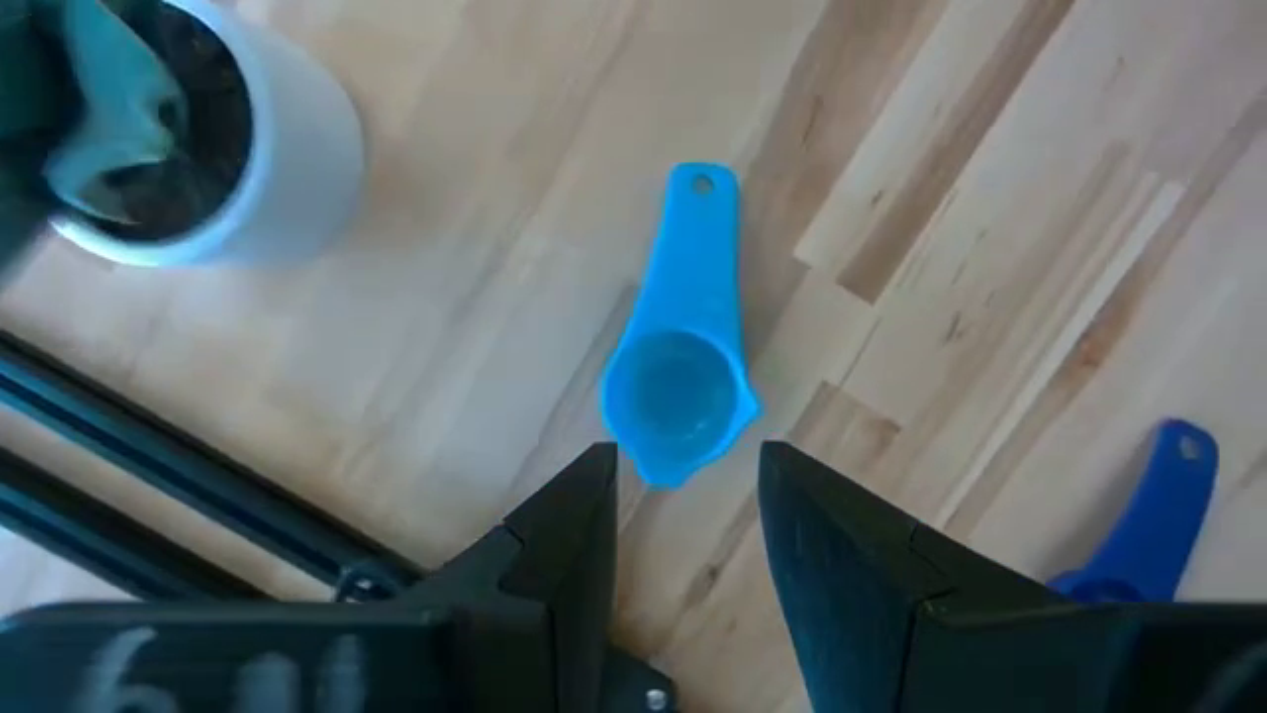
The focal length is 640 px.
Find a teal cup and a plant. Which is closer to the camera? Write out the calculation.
Teal cup: at (676, 387), depth: about 27.3 cm
Plant: at (198, 119), depth: about 22.0 cm
Comparison: 22.0 < 27.3
Answer: plant
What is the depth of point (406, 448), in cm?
30.8
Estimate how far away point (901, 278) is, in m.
0.29
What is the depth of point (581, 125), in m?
0.28
